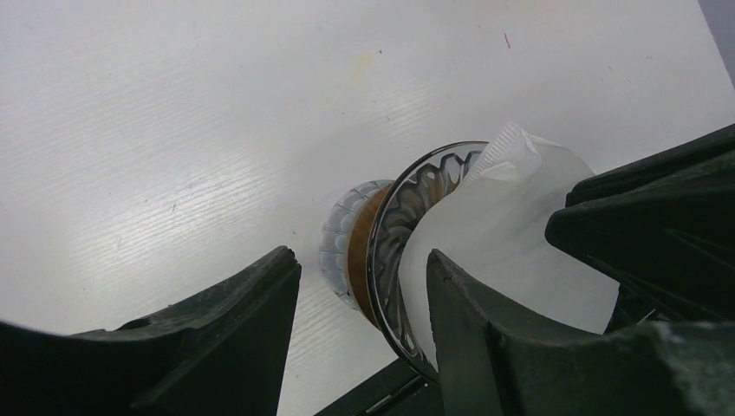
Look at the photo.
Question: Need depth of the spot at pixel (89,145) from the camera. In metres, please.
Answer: 0.26 m.

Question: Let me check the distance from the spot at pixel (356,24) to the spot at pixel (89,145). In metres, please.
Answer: 0.23 m.

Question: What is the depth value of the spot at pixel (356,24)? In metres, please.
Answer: 0.33 m.

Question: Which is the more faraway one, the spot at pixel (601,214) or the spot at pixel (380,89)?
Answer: The spot at pixel (380,89).

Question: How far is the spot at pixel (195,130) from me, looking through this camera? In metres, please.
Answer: 0.29 m.

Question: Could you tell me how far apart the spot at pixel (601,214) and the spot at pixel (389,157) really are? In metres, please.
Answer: 0.23 m.

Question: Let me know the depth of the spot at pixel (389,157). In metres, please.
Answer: 0.33 m.

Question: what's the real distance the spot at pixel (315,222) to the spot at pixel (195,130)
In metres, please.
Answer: 0.12 m.

